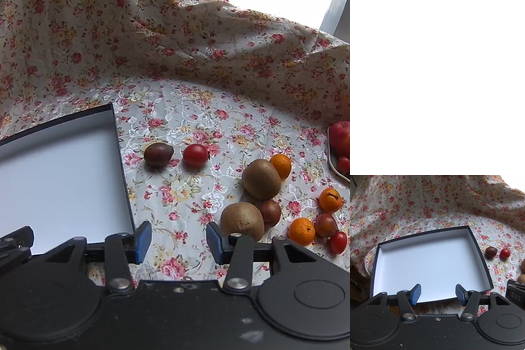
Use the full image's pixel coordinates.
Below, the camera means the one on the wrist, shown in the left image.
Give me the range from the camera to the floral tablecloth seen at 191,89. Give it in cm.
39
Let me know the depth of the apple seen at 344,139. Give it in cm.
27
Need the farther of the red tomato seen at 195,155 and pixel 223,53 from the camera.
pixel 223,53
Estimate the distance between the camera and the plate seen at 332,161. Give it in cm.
31
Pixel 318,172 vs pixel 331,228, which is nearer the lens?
pixel 331,228
